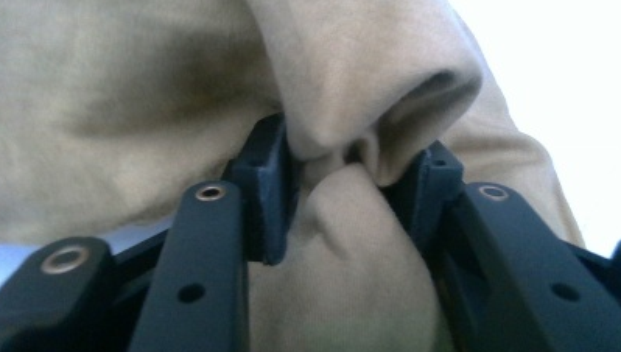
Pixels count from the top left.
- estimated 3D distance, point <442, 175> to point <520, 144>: 5.2 centimeters
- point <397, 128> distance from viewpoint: 9.0 centimeters
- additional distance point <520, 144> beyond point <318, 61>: 3.1 centimeters
